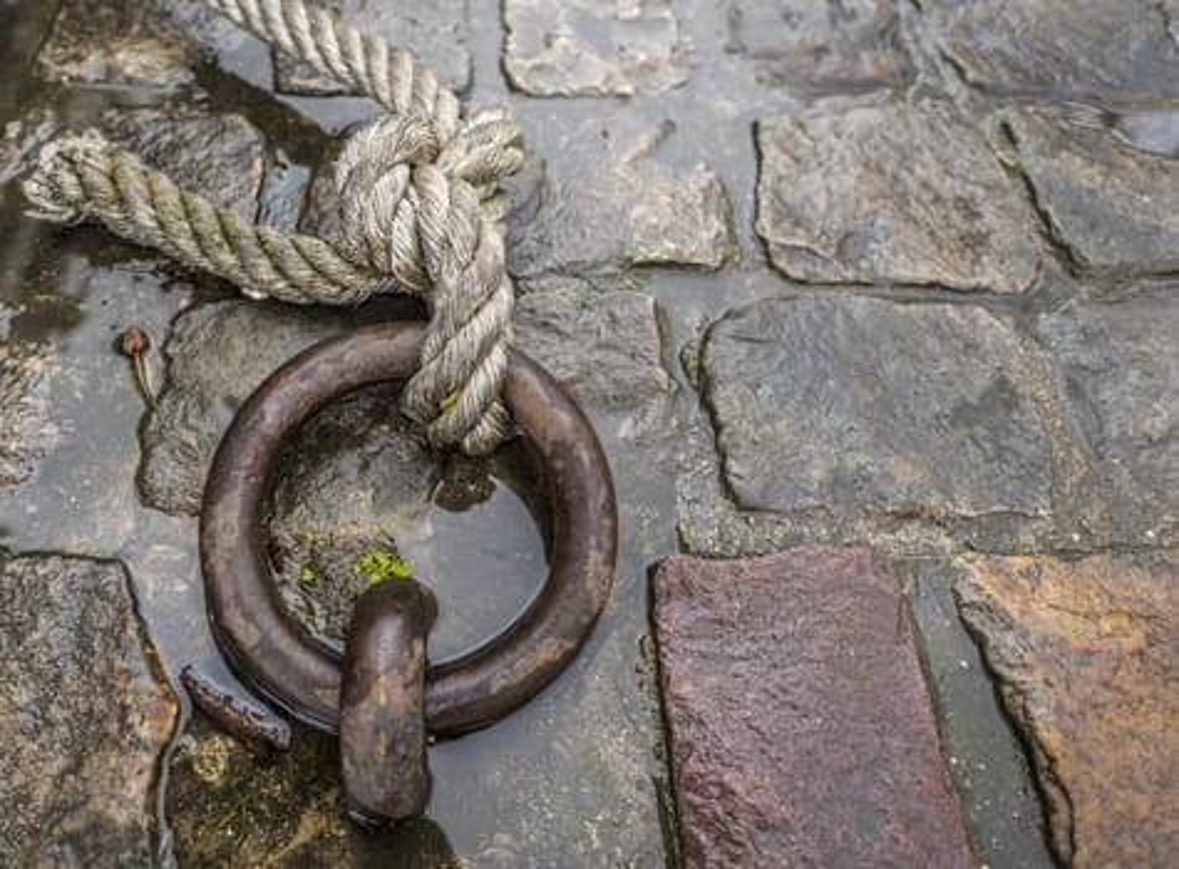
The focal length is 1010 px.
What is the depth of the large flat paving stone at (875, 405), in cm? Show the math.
Opposite edges: (708, 405), (1038, 405)
Physical size ≈ 16.2 cm
Size in the image = 1038 − 708 = 330 px
Depth = focal length × physical size ÷ size in the image = 1010 × 16.2 ÷ 330 = 49.6 cm
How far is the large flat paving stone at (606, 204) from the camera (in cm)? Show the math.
Opposite edges: (511, 197), (728, 199)
Physical size ≈ 11.8 cm
Size in the image = √((728 − 511)² + (199 − 197)²) = 217 px
Depth = focal length × physical size ÷ size in the image = 1010 × 11.8 ÷ 217 = 54.9 cm
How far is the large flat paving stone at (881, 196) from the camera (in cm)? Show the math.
Opposite edges: (756, 200), (1034, 212)
Physical size ≈ 15.6 cm
Size in the image = √((1034 − 756)² + (212 − 200)²) = 278 px
Depth = focal length × physical size ÷ size in the image = 1010 × 15.6 ÷ 278 = 56.7 cm
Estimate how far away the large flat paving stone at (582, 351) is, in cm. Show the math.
Opposite edges: (514, 341), (662, 341)
Physical size ≈ 7.4 cm
Size in the image = 662 − 514 = 148 px
Depth = focal length × physical size ÷ size in the image = 1010 × 7.4 ÷ 148 = 50.5 cm
